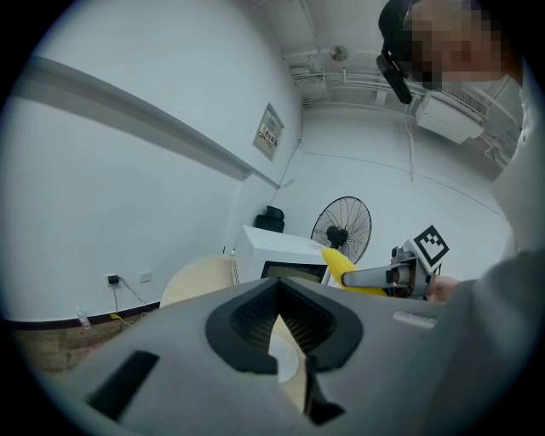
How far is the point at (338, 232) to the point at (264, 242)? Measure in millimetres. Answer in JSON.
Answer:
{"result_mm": 961}
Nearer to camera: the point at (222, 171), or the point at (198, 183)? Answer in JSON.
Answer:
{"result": "point at (198, 183)"}
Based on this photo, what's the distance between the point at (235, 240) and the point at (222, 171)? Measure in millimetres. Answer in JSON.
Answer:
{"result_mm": 767}
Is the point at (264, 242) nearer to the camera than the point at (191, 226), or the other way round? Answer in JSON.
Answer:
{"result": "point at (264, 242)"}
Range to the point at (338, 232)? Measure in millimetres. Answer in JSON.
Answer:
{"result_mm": 1143}
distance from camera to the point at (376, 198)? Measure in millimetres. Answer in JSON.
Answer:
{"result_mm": 1411}
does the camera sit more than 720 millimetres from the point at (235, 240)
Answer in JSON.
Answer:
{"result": true}
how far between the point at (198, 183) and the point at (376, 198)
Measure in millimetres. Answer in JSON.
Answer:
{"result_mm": 1993}
